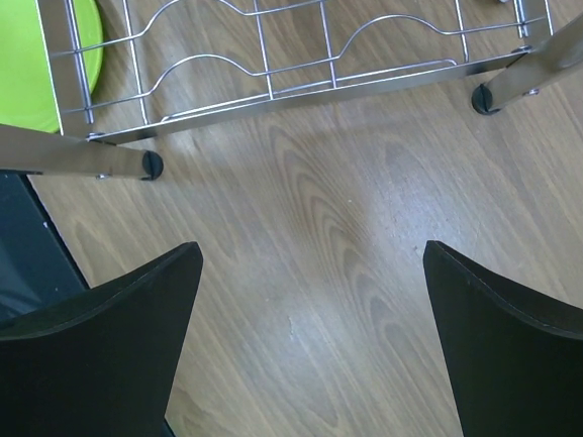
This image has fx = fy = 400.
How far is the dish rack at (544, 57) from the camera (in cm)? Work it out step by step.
Real size ≈ 28.3 cm
Opposite edges: (50, 67), (581, 67)
Apparent size = 581 - 50 = 531 px
Depth = focal length × real size / apparent size = 400 × 28.3 / 531 = 21.3 cm
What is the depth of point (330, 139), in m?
0.30
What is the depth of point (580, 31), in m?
0.16
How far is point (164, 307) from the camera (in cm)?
11.6
